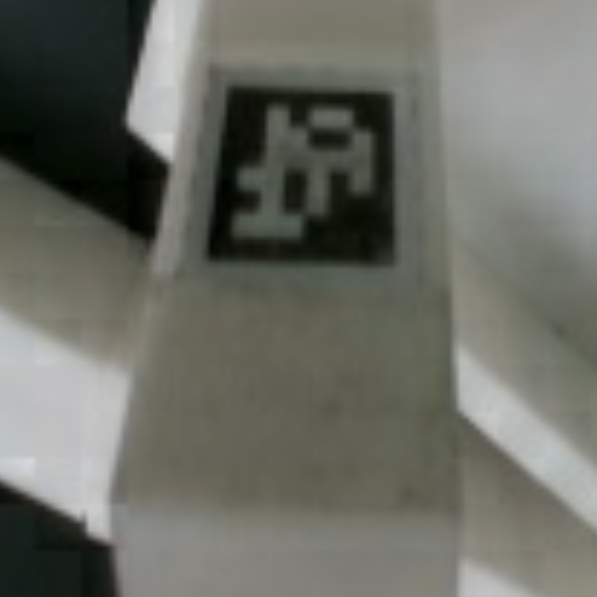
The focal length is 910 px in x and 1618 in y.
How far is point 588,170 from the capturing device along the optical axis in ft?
0.608

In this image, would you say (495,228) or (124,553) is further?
(495,228)

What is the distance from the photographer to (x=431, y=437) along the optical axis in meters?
0.087

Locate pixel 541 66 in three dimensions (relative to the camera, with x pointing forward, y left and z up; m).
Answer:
(0.181, -0.049, 0.026)

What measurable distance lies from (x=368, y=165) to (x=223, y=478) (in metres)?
0.034

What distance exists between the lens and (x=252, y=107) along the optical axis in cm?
11.7

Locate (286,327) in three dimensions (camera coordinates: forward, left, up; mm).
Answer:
(97, 1, -2)

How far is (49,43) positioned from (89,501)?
2.08 inches

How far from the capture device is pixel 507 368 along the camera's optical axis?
0.177 m

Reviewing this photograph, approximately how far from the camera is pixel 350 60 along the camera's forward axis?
0.400ft

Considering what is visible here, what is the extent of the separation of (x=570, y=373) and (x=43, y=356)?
10.5 centimetres

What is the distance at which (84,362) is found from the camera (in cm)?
18.1

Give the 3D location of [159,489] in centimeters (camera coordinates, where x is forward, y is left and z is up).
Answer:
(8.6, 1.3, -1.0)

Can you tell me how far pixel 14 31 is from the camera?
0.195 metres

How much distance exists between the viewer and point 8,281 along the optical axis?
18.3cm

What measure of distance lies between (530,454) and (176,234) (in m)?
0.094

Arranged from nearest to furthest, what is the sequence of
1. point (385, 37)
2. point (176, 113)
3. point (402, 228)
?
point (402, 228) → point (385, 37) → point (176, 113)

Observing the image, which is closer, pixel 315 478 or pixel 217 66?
pixel 315 478

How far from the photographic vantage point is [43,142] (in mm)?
201

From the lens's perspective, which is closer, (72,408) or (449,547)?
(449,547)

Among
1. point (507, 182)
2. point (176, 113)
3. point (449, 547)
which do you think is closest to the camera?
point (449, 547)

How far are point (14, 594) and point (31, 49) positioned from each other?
8.0cm
